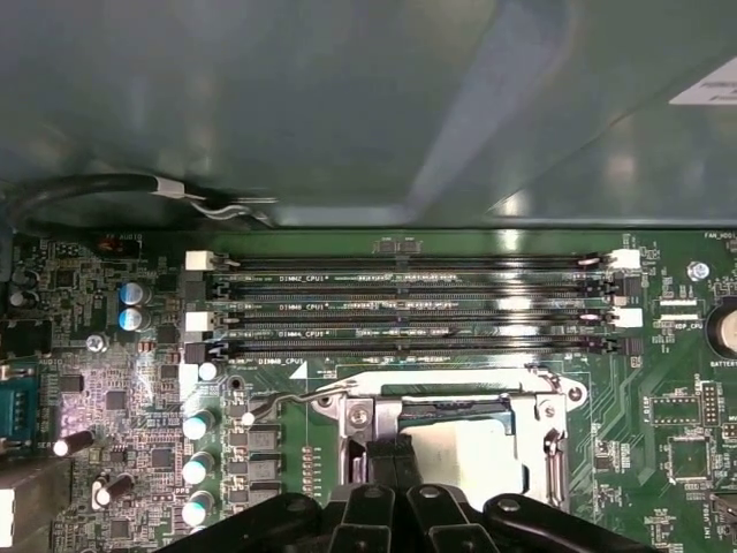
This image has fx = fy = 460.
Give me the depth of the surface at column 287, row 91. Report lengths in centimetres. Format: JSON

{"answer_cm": 7.6}

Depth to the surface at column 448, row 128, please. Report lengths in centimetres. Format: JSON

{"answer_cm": 8.9}

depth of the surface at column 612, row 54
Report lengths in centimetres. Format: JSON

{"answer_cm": 6.1}

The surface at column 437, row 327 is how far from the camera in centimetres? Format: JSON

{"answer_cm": 17.0}

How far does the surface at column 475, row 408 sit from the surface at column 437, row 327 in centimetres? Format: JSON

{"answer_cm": 3.2}

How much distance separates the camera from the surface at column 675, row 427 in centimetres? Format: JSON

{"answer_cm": 17.4}

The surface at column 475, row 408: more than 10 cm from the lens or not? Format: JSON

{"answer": true}

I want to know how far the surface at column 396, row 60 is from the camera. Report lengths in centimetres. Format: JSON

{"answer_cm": 6.6}

